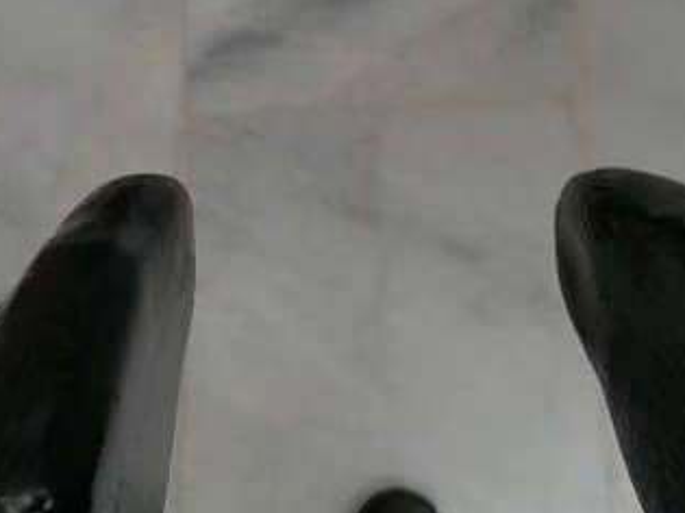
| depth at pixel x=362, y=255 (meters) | 0.69 |
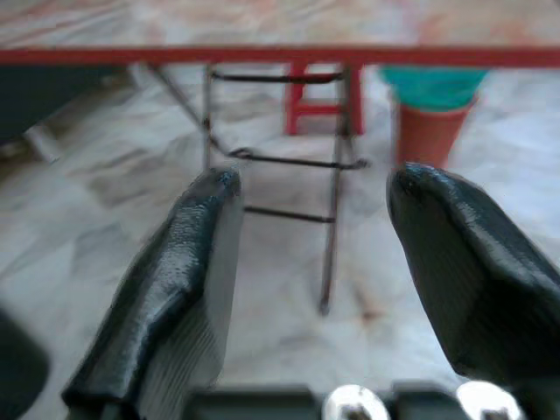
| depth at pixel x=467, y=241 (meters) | 0.06 |
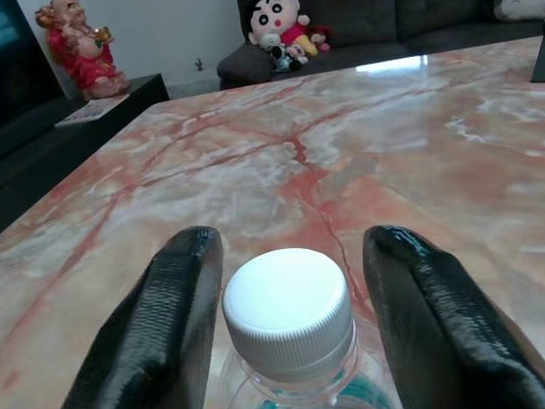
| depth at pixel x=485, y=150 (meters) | 0.37 |
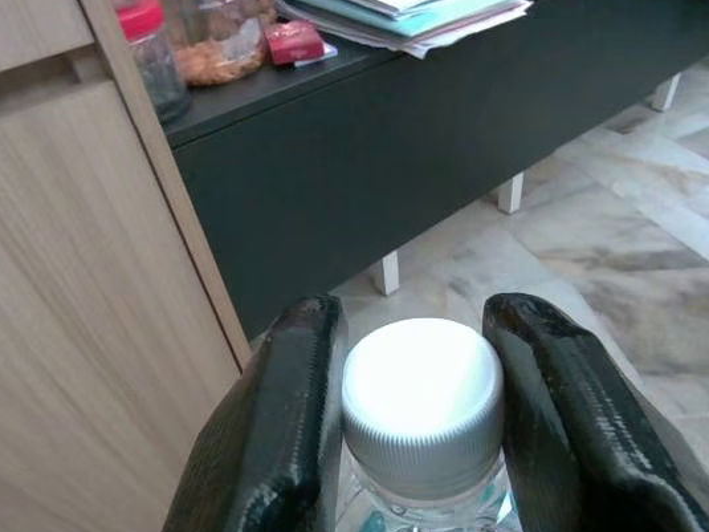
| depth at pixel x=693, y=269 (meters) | 1.05 |
